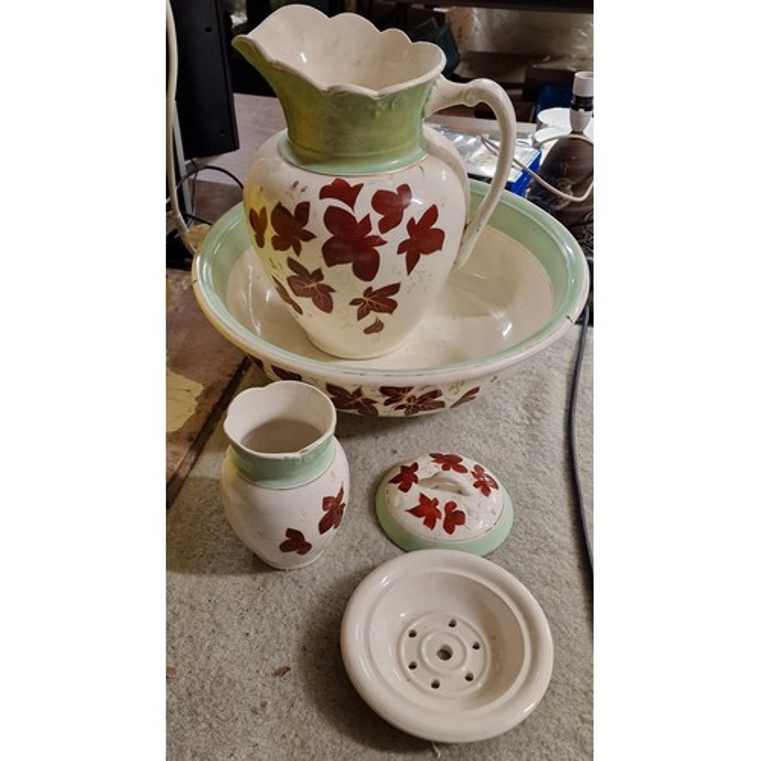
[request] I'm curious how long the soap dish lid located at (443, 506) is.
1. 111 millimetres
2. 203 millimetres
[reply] 1
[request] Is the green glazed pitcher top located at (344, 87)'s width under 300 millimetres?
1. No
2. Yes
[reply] 2
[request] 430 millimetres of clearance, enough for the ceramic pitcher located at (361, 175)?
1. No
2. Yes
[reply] 2
